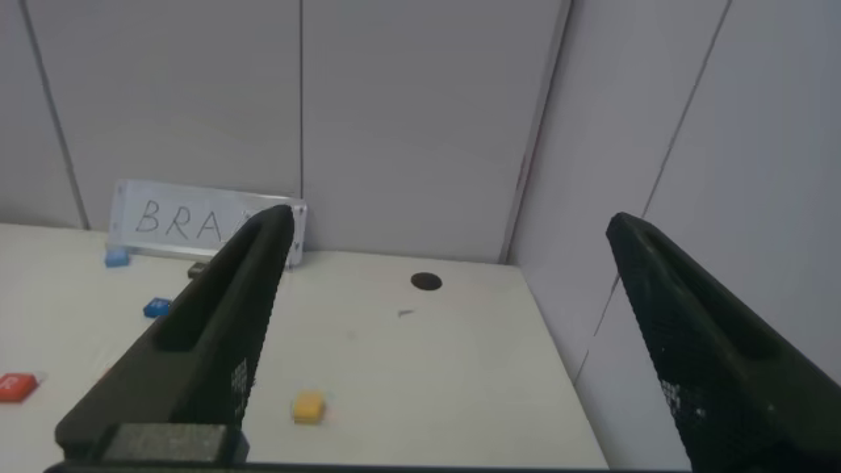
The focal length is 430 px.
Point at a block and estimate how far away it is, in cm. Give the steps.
Pixel: (308, 409)
Opposite edges: (308, 390), (308, 423)
Size in the image = 423 - 390 = 33 px
Actual size ≈ 4.0 cm
Distance = focal length * actual size / size in the image = 430 * 4.0 / 33 = 52.1 cm
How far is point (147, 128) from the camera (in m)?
0.721
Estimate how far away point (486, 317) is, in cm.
73.2
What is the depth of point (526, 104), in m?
0.747
